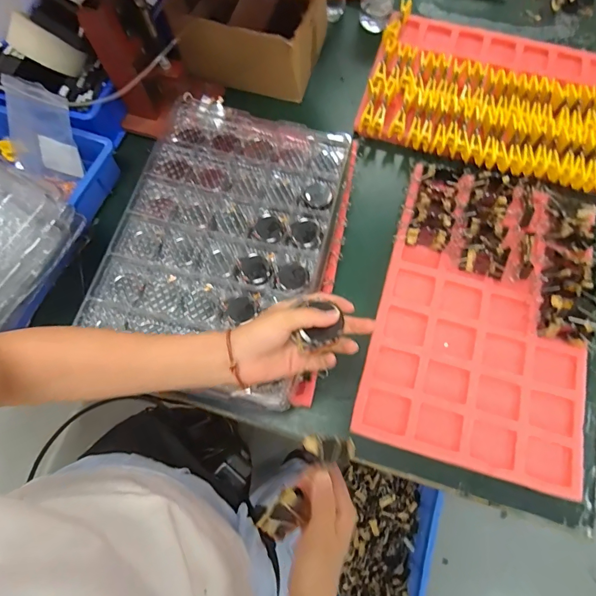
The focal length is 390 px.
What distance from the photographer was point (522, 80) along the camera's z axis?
74.7 centimetres

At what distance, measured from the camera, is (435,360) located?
1.984 ft

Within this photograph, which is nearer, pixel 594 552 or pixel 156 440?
pixel 156 440

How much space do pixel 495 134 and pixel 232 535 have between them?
2.495 ft

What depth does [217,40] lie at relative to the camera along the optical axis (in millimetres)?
714

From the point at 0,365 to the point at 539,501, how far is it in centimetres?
66.6

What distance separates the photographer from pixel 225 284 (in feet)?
1.890

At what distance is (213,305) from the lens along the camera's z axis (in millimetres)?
565

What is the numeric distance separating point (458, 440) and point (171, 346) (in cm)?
43.3

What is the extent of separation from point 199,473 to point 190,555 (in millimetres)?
205

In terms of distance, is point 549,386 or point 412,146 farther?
point 412,146

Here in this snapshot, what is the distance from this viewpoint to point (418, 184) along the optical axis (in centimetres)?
70.8

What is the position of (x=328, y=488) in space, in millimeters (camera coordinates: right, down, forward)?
(26, 163, 337)

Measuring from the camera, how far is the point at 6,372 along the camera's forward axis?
33.3cm

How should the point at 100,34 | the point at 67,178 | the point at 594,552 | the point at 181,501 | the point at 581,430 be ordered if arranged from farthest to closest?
the point at 594,552 > the point at 67,178 > the point at 100,34 > the point at 581,430 > the point at 181,501

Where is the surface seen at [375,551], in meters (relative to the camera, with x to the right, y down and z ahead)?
(0.221, 0.713, 1.106)

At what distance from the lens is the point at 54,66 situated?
708mm

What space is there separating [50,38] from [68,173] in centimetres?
21.9

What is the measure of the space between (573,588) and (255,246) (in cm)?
147.1

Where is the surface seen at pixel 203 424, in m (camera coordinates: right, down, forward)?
(-0.155, 0.208, 0.655)

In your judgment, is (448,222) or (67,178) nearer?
(448,222)

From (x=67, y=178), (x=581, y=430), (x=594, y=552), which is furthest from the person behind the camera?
(x=594, y=552)

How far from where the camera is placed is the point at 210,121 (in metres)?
0.665
